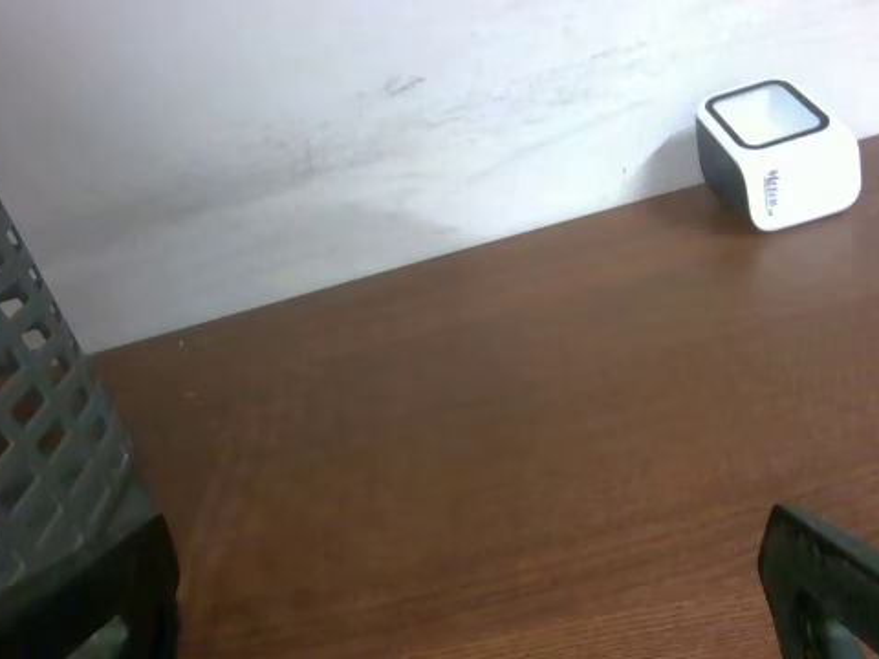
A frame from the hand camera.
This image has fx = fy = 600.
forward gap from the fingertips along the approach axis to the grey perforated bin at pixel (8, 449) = 17 centimetres
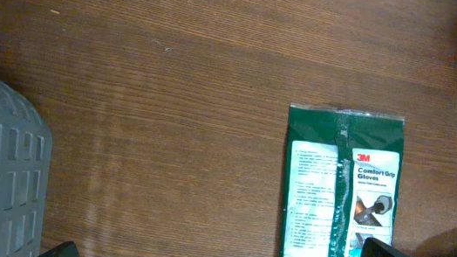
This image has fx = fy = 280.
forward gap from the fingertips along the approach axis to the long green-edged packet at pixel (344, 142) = 23 centimetres
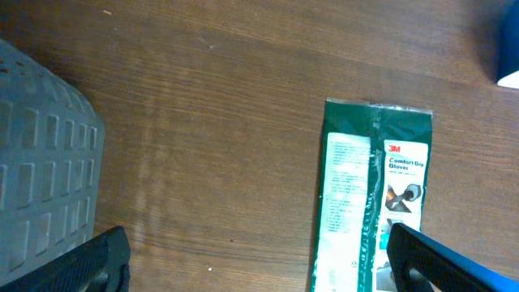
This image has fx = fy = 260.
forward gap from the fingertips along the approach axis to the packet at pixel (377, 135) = 23 centimetres
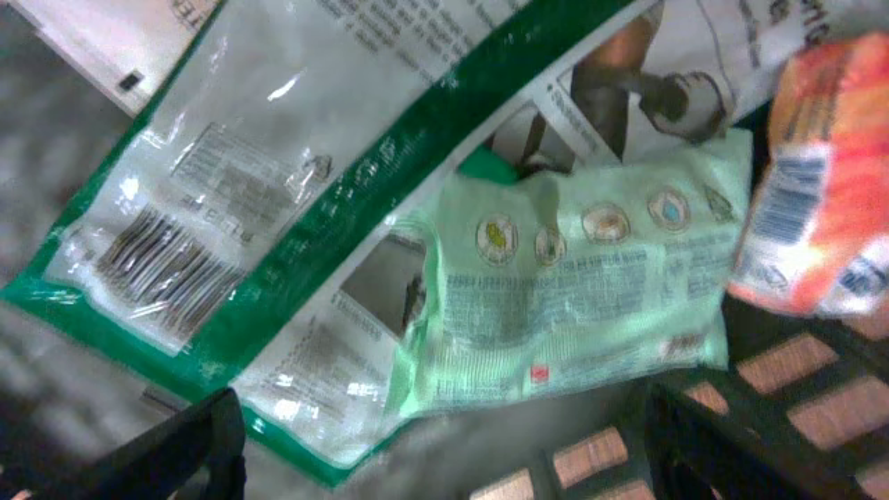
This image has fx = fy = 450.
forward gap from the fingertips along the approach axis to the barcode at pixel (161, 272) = 5 centimetres
